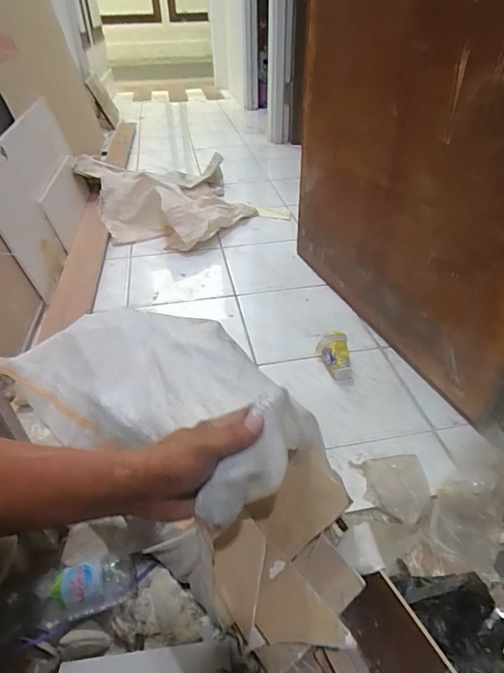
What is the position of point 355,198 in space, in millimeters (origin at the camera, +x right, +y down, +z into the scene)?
(257, -343, 1048)

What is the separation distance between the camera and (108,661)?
539 millimetres

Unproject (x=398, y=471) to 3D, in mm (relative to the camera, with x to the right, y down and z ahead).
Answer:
(258, 237, 741)

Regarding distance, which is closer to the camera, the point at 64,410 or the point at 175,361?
the point at 175,361

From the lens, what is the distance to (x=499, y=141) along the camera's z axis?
2.105ft

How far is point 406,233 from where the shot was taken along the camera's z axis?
876 mm

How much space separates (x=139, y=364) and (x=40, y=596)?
1.147 ft

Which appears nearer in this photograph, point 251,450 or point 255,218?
point 251,450

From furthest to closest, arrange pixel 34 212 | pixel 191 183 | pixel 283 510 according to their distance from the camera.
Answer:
pixel 191 183
pixel 34 212
pixel 283 510

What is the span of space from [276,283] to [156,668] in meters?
0.93

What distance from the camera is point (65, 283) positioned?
1217 millimetres

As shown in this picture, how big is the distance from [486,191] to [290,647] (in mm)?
693

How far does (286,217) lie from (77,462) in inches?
53.44

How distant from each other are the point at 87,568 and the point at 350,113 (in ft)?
3.17

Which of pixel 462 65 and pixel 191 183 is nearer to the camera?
pixel 462 65

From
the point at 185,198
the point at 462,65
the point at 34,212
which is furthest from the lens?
the point at 185,198

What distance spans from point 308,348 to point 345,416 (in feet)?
0.79

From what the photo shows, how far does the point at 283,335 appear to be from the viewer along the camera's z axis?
109.1 cm

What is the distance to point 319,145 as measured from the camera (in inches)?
42.95

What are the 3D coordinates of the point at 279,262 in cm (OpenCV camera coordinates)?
(8.8, -23.3, 133.2)

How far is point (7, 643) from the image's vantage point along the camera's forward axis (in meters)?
0.55

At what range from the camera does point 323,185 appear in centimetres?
113.5

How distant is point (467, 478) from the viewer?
27.27 inches
